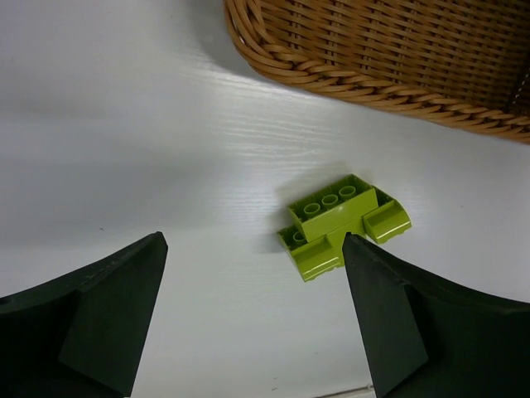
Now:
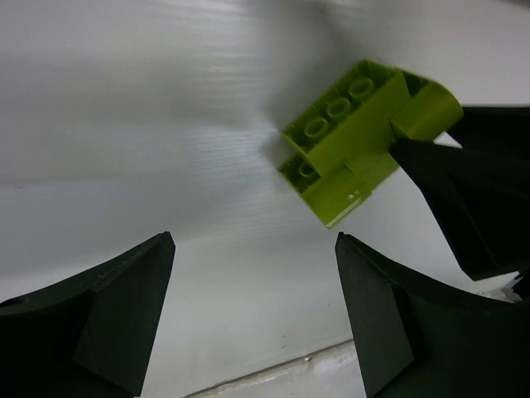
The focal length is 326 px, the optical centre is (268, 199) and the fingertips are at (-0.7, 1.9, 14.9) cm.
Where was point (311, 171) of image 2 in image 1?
[302, 238]
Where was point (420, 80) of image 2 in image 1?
[387, 196]
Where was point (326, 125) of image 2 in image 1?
[319, 208]
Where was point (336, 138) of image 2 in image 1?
[324, 218]
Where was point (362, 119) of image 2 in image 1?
[344, 211]
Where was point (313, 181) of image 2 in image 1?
[302, 244]
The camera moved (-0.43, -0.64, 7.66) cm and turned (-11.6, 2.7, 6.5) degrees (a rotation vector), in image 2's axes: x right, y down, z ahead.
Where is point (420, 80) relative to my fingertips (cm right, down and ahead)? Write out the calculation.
Same point in image 1: (387, 196)
Lens distortion: small
Corrected for the turn = (387, 196) rotated by (11.6, -2.7, -6.5) degrees = (368, 117)
Parallax in x = 368 - 420 = -52 px
Pixels from centre = 368 - 268 = 100 px
Depth = (focal length · move right - pixels from centre · move ahead) / parallax = (326 · (-0.43) - 100 · 7.66) / (-52) = (-140.18 - 766) / (-52) = -906.18 / (-52) = 17.4 cm
Right of the camera = (x - centre x) · depth / focal length = (420 - 268) · 17.4 / 326 = 8.1 cm
Down from the camera = (y - centre y) · depth / focal length = (80 - 199) · 17.4 / 326 = -6.4 cm
From the fingertips = (right, down, depth) - fingertips = (8.1, -6.4, 17.4) - (-0.7, 1.9, 14.9) = (8.8, -8.3, 2.5) cm
Between the fingers? no
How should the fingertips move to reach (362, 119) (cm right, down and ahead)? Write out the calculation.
Same point in image 1: (344, 211)
Lens distortion: small
Corrected for the turn = (344, 211) rotated by (11.6, -2.7, -6.5) degrees = (326, 137)
Parallax in x = 326 - 362 = -36 px
Pixels from centre = 326 - 268 = 58 px
Depth = (focal length · move right - pixels from centre · move ahead) / parallax = (326 · (-0.43) - 58 · 7.66) / (-36) = (-140.18 - 444.28) / (-36) = -584.46 / (-36) = 16.2 cm
Right of the camera = (x - centre x) · depth / focal length = (362 - 268) · 16.2 / 326 = 4.7 cm
Down from the camera = (y - centre y) · depth / focal length = (119 - 199) · 16.2 / 326 = -4.0 cm
From the fingertips = (right, down, depth) - fingertips = (4.7, -4.0, 16.2) - (-0.7, 1.9, 14.9) = (5.4, -5.9, 1.3) cm
Between the fingers? no
